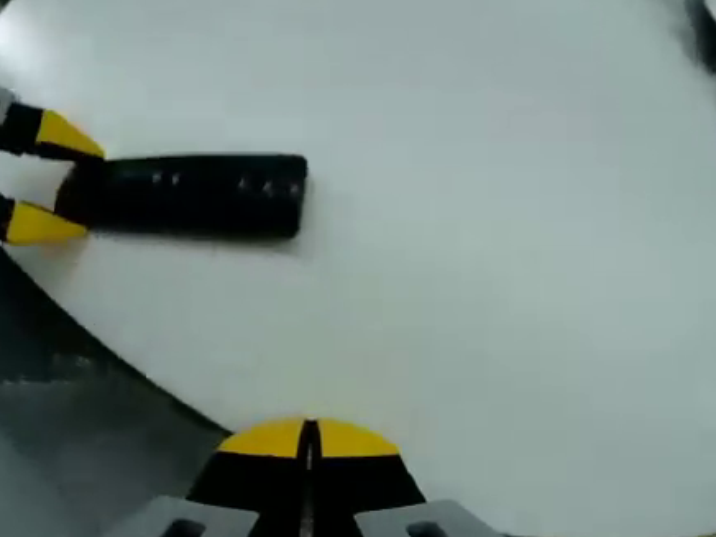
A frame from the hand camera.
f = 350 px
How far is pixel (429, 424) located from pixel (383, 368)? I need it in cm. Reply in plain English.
Just about 3.1 cm.
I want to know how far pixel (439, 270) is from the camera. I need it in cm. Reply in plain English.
About 14.4 cm.
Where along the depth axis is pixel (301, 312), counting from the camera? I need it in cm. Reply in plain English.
Maybe 14.1 cm.
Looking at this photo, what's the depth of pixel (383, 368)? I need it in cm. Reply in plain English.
About 13.6 cm from the camera.
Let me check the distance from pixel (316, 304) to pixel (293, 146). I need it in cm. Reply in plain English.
Roughly 7.5 cm in a straight line.
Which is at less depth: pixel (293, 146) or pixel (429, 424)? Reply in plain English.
Pixel (429, 424) is closer.
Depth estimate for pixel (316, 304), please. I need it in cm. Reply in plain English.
About 14.1 cm from the camera.
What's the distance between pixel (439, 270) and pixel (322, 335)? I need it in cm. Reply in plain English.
It comes to 5.5 cm.
